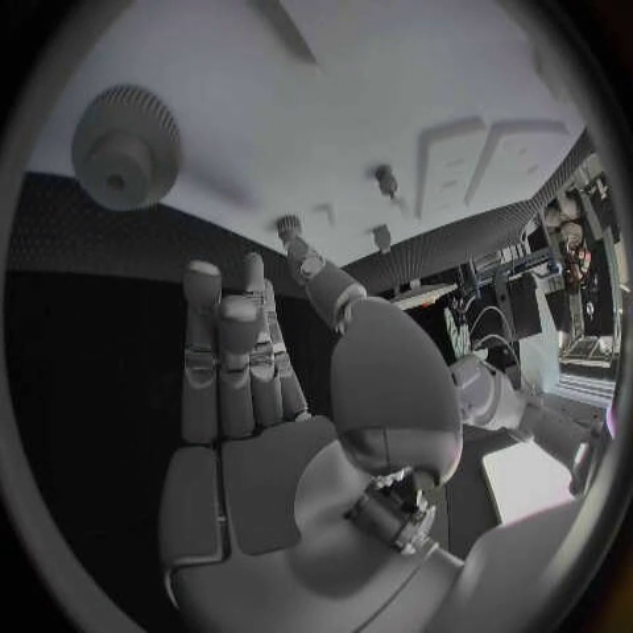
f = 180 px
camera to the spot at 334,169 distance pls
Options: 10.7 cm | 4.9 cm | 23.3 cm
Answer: 10.7 cm
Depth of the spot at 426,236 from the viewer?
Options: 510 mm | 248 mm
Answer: 248 mm
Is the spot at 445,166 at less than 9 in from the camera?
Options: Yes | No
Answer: Yes
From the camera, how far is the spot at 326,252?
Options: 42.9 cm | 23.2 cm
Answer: 23.2 cm
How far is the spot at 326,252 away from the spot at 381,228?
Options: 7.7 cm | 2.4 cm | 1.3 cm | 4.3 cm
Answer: 7.7 cm
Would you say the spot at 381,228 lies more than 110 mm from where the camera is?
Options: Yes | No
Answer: Yes
